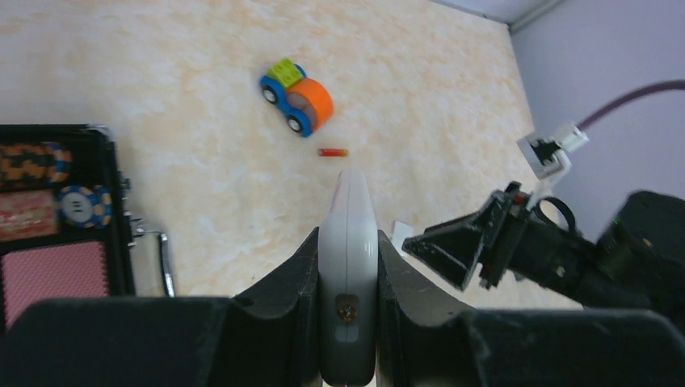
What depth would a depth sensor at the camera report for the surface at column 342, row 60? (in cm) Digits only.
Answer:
54.3
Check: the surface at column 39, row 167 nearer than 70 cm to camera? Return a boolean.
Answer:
True
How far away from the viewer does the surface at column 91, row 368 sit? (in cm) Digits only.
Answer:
3.0
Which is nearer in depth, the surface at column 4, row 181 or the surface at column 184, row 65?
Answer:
surface at column 4, row 181
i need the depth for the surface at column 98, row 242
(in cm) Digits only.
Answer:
31.2
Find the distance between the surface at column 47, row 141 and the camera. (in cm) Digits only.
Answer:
30.1
